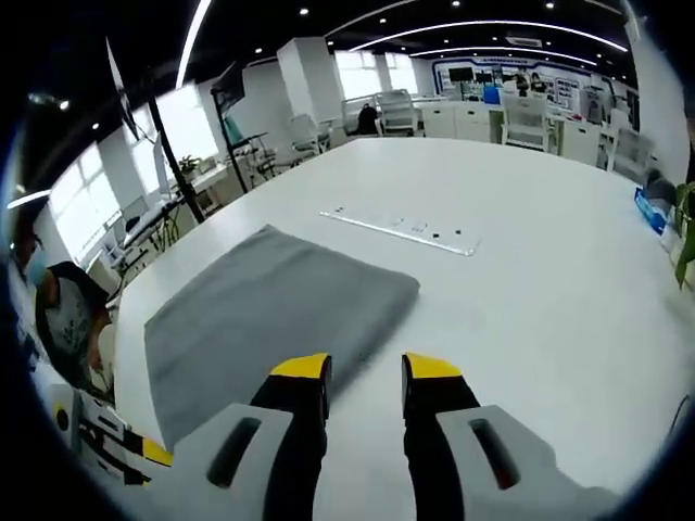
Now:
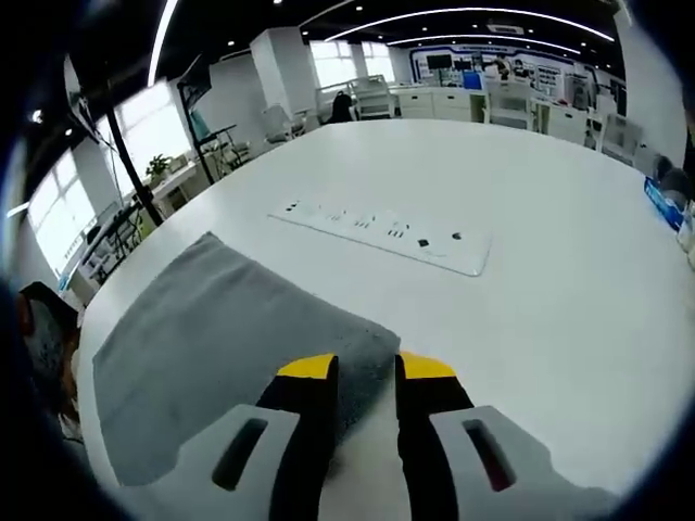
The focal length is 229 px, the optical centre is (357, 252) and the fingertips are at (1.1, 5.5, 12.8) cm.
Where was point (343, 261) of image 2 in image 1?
[382, 244]
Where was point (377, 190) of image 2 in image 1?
[405, 199]
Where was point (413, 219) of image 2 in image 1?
[431, 219]
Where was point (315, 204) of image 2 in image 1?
[358, 207]
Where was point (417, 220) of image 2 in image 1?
[434, 219]
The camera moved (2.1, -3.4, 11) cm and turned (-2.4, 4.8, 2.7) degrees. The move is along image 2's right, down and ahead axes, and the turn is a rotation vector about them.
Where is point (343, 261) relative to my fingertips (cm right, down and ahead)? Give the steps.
In image 1: (382, 244)
Lens distortion: small
Corrected for the turn = (382, 244) rotated by (2.4, -4.8, -2.7) degrees = (362, 234)
Disparity in y = 234 − 261 = -27 px
Pixels from centre = 234 − 252 = -18 px
Depth = (focal length × move down − pixels from centre × move ahead) ÷ disparity = (229 × (-3.4) − (-18) × 11) ÷ (-27) = (-778.6 − (-198)) ÷ (-27) = -580.6 ÷ (-27) = 21.5 cm
Right of the camera = (x − centre x) × depth ÷ focal length = (343 − 357) × 21.5 ÷ 229 = -1.3 cm
Down from the camera = (y − centre y) × depth ÷ focal length = (261 − 252) × 21.5 ÷ 229 = 0.8 cm
Offset = (right, down, depth) − fingertips = (-1.3, 0.8, 21.5) − (1.1, 5.5, 12.8) = (-2.4, -4.7, 8.7) cm
Between the fingers? no
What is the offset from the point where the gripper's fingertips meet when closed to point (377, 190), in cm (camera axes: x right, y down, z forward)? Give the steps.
In image 1: (405, 199)
Lens distortion: small
Corrected for the turn = (405, 199) rotated by (2.4, -4.8, -2.7) degrees = (383, 188)
Disparity in x = 383 − 377 = 6 px, too small to triangulate
Depth ≈ 31.0 cm
Right of the camera ≈ 2.7 cm
Down from the camera ≈ -8.7 cm
Offset = (right, down, depth) − fingertips = (2.7, -8.7, 31.0) − (1.1, 5.5, 12.8) = (1.6, -14.2, 18.2) cm
Between the fingers? no
